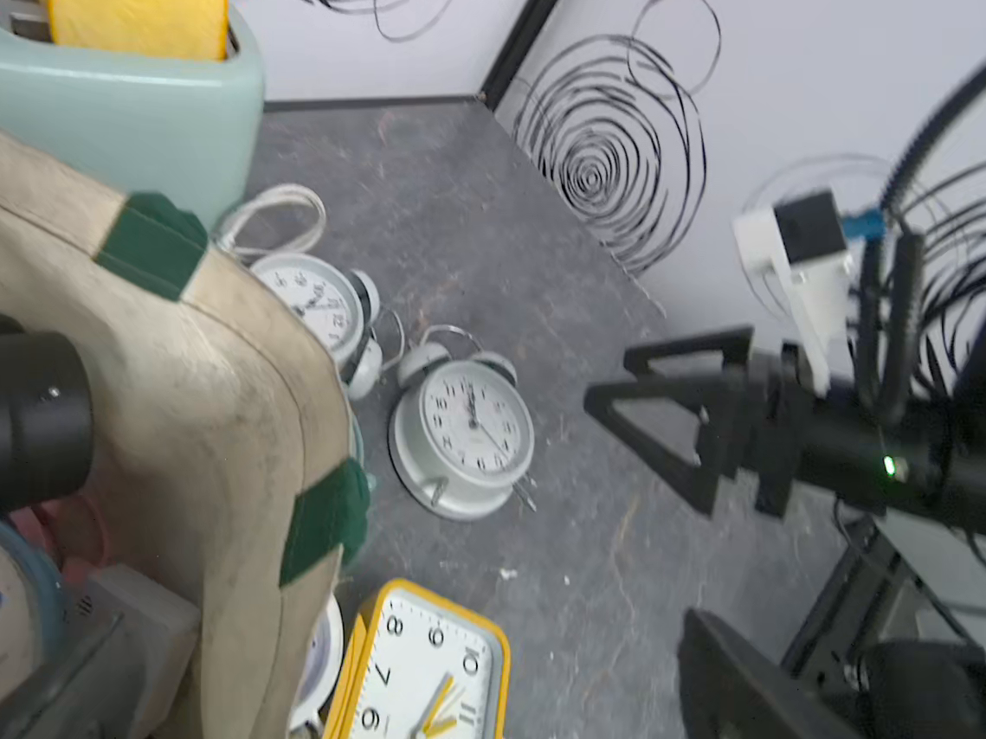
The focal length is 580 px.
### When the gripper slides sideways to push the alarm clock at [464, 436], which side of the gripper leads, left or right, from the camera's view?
right

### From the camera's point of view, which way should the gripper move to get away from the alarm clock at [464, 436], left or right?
left

